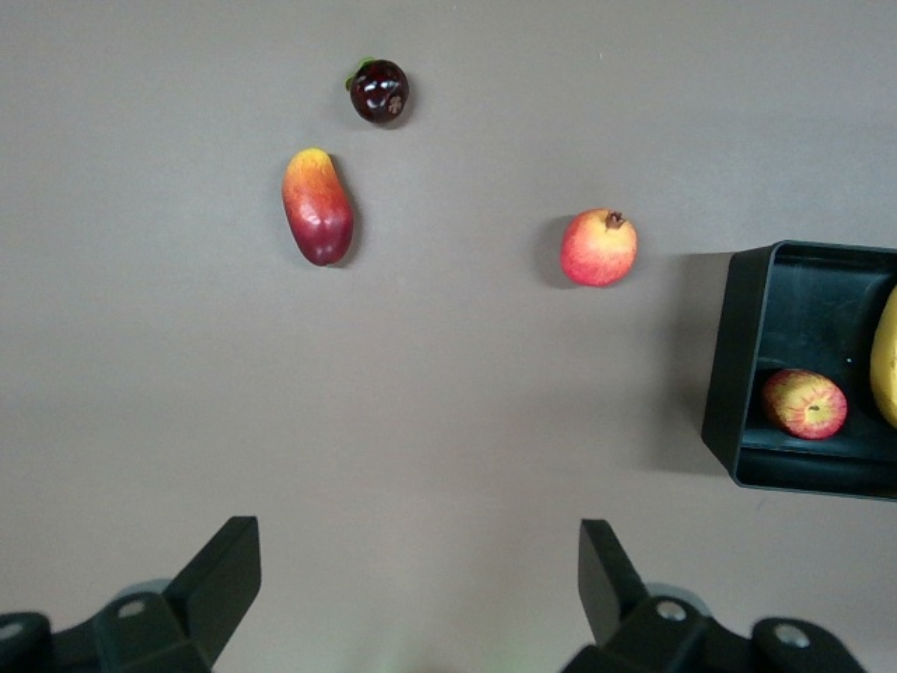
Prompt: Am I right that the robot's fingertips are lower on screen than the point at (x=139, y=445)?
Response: Yes.

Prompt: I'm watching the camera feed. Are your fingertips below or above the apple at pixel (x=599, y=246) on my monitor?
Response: The fingertips appear below the apple at pixel (x=599, y=246) in the image.

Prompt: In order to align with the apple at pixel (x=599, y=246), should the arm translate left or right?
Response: The apple at pixel (x=599, y=246) lies to the gripper's right.

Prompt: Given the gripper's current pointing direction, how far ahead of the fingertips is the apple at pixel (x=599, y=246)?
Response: Looking down the gripper's axis, the fingertips are behind the apple at pixel (x=599, y=246) by 38.0 cm.

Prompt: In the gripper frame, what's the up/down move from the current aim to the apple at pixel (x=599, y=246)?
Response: In the tool frame, the up-or-down offset from the tool line to the apple at pixel (x=599, y=246) is 12.4 cm up.

